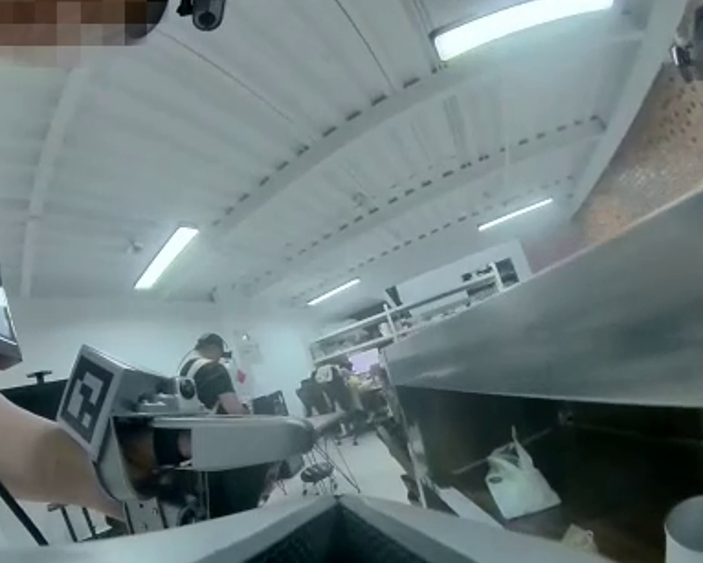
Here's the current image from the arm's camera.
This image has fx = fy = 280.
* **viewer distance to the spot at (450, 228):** 4.03 m
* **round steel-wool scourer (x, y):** not found
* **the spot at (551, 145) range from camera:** 2.54 m
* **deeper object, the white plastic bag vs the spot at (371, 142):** the spot at (371, 142)
